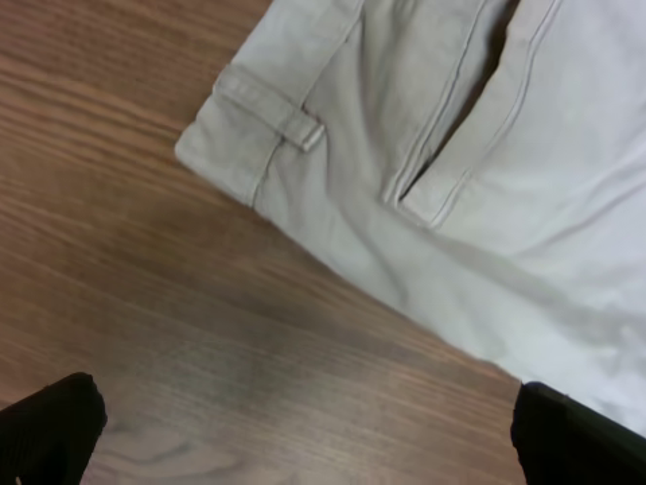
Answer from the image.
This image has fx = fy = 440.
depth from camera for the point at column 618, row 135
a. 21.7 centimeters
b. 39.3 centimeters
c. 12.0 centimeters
a.
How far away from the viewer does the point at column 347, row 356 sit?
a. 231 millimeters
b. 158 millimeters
a.
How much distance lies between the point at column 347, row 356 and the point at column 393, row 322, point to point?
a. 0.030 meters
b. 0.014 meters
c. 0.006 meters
a.
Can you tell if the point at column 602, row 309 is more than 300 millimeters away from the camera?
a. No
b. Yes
a.
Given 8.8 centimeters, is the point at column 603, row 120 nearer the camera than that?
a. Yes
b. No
b.
